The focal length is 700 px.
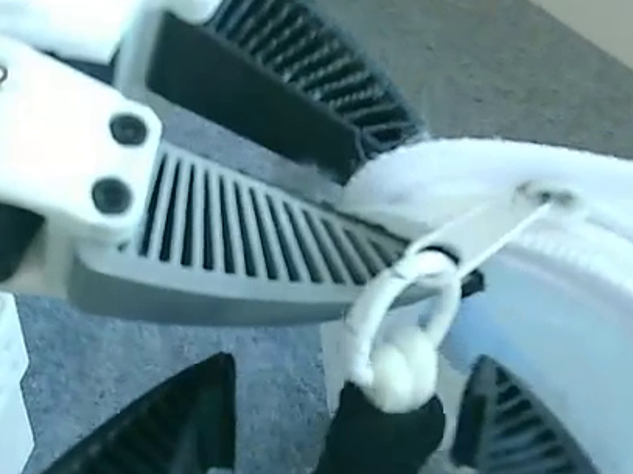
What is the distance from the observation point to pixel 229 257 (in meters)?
0.110

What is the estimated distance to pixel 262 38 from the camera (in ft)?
0.420

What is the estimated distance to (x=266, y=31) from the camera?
0.129m

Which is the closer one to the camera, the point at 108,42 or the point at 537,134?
the point at 108,42

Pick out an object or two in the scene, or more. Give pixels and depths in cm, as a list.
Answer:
- black tag (372,465): 12.6 cm

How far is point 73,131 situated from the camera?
94 mm

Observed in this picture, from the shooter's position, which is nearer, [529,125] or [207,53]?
[207,53]

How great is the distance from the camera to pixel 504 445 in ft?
0.336

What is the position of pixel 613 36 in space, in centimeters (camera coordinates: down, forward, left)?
(-15.7, 56.3, -23.2)

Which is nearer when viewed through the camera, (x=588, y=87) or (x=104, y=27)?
(x=104, y=27)

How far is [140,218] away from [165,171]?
0.58 inches

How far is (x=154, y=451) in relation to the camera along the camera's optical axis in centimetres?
9.8

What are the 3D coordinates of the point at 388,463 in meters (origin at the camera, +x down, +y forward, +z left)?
(0.040, 0.125, -0.013)

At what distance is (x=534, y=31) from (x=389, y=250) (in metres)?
0.511

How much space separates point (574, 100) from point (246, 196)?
453mm

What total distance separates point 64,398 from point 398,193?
0.684 feet

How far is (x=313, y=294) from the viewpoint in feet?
0.381

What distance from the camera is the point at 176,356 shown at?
307 millimetres
